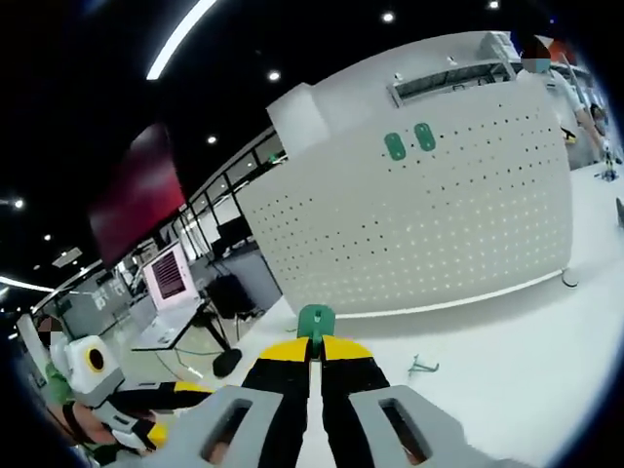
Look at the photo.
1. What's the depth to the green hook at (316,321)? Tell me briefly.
13 centimeters.
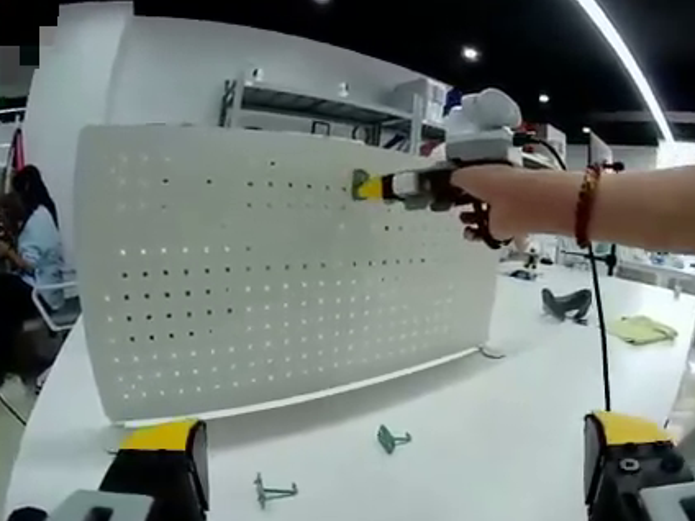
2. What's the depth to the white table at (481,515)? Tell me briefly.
26 centimeters.
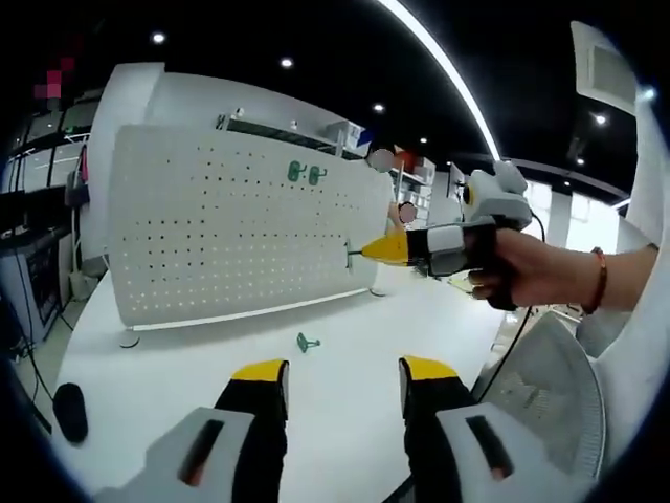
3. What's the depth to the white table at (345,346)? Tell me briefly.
40 centimeters.
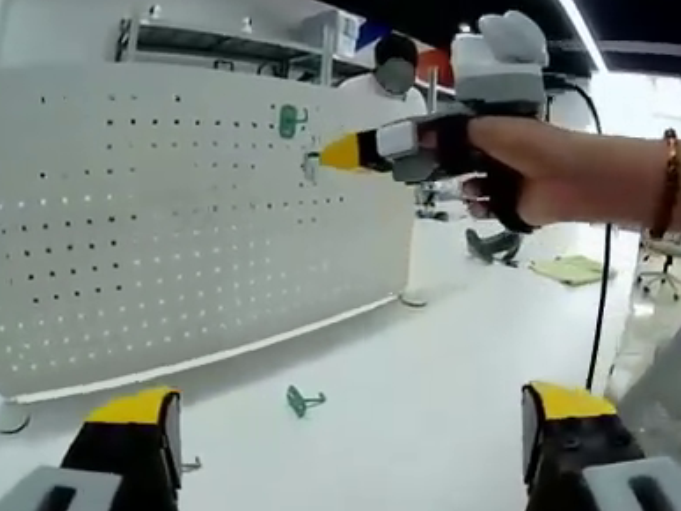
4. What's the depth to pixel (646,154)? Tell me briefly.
15 centimeters.
